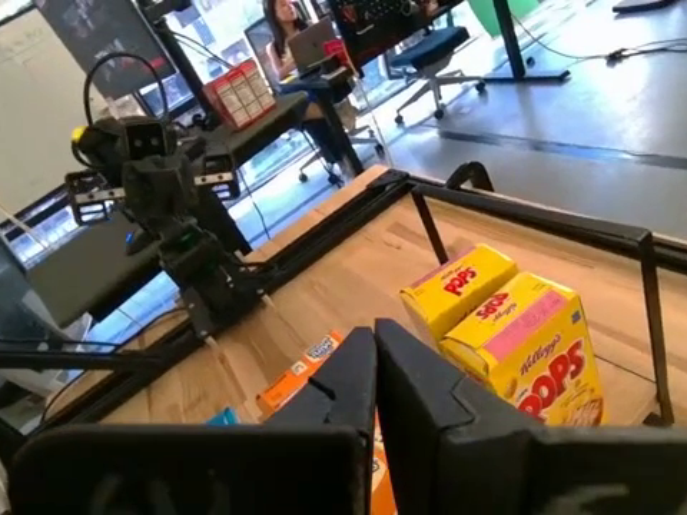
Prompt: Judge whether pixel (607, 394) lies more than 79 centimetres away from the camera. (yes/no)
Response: no

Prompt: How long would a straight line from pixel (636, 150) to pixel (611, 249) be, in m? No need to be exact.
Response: 2.06 metres

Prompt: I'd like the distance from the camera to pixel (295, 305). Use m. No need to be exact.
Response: 0.71 metres

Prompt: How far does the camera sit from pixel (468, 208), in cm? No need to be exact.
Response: 71 centimetres

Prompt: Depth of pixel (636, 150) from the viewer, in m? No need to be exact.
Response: 2.19 metres

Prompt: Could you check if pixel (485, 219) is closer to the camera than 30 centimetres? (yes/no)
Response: no

